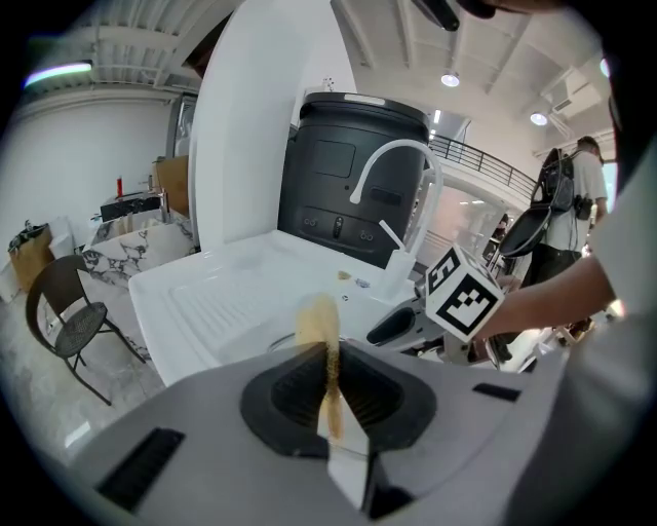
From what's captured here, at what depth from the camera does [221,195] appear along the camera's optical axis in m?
0.37

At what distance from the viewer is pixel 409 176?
18.95 inches

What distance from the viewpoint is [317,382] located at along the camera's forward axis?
0.09 meters

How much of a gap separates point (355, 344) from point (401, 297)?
317 millimetres

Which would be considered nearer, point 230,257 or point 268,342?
point 268,342

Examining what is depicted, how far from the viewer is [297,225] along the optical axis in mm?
644

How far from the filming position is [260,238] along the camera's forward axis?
0.50 meters

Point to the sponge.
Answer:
[319, 329]

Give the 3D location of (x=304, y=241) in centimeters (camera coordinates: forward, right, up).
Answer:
(52.0, -8.4, 6.9)

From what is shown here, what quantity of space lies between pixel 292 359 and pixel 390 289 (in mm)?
319

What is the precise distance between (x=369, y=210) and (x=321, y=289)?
347 mm

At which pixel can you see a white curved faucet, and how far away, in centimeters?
(437, 187), 24.9 centimeters

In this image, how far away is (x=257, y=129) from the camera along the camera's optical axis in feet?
1.15

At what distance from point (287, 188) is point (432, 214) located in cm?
55.5

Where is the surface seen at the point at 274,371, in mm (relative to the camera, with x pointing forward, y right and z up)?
(60, -25, -50)

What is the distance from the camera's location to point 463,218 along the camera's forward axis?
2.036 ft

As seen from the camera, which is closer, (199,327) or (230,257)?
(199,327)

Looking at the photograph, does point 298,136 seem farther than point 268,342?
Yes

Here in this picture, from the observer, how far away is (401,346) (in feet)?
0.56
